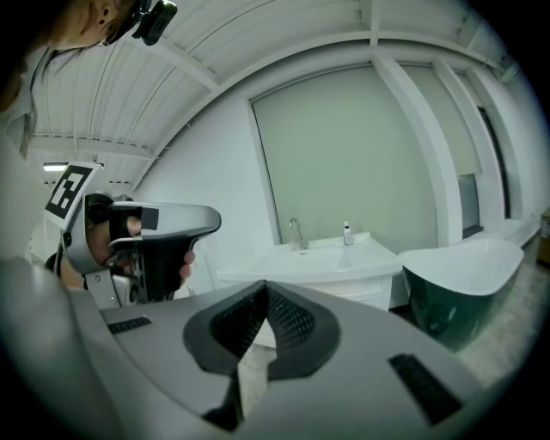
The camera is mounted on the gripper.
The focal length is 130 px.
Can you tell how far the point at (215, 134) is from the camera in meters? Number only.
1.24
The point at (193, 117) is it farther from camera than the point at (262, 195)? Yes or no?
yes
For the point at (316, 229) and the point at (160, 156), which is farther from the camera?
point at (160, 156)
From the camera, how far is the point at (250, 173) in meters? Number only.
1.11
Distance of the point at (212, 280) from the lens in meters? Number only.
1.45
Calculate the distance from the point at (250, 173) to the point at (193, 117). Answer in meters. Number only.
1.41
